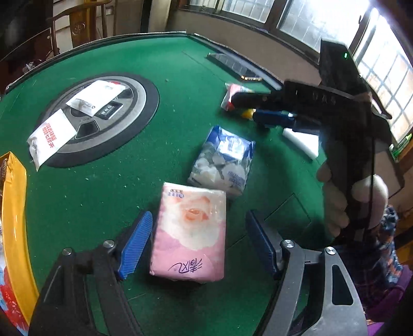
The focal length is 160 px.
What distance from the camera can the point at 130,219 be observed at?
5.04 inches

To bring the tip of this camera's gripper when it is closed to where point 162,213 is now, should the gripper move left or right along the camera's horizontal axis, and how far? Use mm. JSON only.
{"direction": "left", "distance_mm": 25}

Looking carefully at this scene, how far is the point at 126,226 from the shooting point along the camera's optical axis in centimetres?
12.4

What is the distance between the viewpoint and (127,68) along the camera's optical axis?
0.27 meters

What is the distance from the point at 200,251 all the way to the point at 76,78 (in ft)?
1.29

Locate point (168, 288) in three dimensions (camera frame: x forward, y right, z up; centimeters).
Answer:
(10.4, -2.5, -9.8)

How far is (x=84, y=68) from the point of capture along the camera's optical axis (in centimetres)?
25.3

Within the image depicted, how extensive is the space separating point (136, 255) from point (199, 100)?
0.763 feet

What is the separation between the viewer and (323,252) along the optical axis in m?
0.06

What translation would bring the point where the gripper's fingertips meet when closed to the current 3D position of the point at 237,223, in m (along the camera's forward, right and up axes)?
(0.017, 0.038, -0.017)

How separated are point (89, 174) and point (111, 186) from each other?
3.2cm

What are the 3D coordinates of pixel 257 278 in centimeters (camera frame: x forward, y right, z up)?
(12.0, 5.6, -10.4)

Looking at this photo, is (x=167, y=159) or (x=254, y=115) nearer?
(x=167, y=159)

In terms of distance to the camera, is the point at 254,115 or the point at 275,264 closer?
the point at 275,264

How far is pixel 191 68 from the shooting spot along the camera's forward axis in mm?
308

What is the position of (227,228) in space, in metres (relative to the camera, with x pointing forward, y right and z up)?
(0.143, 0.027, -0.055)

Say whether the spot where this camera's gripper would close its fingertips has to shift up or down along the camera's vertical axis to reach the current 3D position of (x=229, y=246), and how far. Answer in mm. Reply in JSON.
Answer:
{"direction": "down", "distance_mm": 36}

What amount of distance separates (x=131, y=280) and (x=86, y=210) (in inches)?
3.00

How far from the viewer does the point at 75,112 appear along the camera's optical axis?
0.17 m

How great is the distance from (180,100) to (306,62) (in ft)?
3.10

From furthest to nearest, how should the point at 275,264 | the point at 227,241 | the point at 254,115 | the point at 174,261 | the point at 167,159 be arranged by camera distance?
the point at 254,115, the point at 167,159, the point at 227,241, the point at 174,261, the point at 275,264

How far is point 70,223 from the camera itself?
0.11 meters

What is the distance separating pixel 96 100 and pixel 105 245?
221 mm

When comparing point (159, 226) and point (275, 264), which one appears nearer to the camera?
point (275, 264)

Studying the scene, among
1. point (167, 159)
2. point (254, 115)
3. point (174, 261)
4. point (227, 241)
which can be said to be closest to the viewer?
point (174, 261)

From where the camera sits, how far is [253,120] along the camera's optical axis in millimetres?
219

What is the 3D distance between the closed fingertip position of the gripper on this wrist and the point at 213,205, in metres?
0.02
